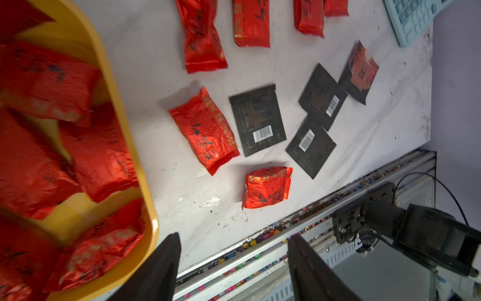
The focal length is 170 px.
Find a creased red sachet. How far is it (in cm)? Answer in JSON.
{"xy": [109, 240], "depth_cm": 17.0}
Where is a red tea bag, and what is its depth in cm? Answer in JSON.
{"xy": [251, 10], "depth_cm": 22.9}
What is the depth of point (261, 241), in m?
0.316
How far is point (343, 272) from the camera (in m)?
0.386
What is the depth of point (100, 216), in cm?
20.3
